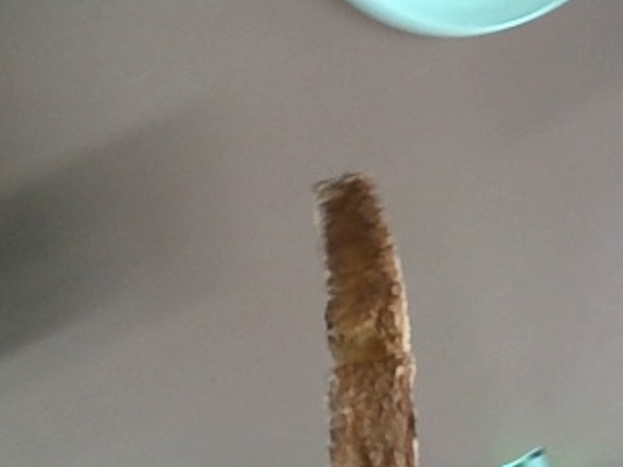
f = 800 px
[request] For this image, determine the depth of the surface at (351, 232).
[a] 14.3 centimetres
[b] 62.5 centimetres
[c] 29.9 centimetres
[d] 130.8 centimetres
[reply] a
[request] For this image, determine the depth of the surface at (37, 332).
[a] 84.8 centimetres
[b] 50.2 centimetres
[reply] b
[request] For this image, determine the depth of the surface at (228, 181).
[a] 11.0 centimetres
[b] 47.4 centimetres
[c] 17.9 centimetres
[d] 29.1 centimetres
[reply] b
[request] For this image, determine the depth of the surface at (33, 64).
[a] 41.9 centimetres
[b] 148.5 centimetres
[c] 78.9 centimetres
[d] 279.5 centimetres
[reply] a
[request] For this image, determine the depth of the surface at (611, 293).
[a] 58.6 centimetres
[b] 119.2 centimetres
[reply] a
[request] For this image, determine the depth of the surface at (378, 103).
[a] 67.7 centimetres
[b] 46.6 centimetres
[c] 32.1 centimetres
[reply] b
